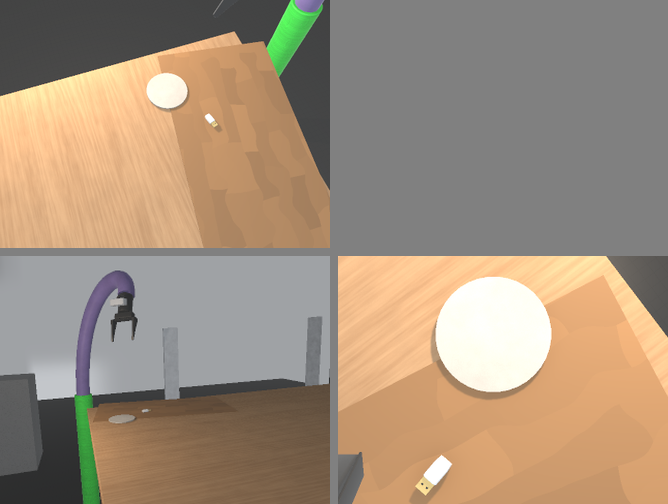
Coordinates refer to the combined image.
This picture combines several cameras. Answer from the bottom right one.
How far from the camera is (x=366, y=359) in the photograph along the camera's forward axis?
431 millimetres

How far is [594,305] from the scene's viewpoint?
42.7cm

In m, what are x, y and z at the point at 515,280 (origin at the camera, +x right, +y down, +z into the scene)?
(0.012, -0.088, 0.431)

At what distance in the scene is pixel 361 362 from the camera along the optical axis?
0.431 metres

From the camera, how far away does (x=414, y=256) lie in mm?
433

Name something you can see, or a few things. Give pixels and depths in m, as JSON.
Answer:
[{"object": "plug", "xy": [434, 475], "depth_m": 0.414}, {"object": "coaster", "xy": [493, 334], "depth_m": 0.423}]

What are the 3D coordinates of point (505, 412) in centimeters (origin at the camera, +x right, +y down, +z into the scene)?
(0.2, 2.8, 42.5)

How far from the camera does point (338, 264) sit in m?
0.433

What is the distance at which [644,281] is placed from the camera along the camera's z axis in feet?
3.983

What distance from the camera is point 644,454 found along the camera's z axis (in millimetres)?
423

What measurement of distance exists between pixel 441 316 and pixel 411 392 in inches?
2.83

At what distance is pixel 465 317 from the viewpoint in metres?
0.424
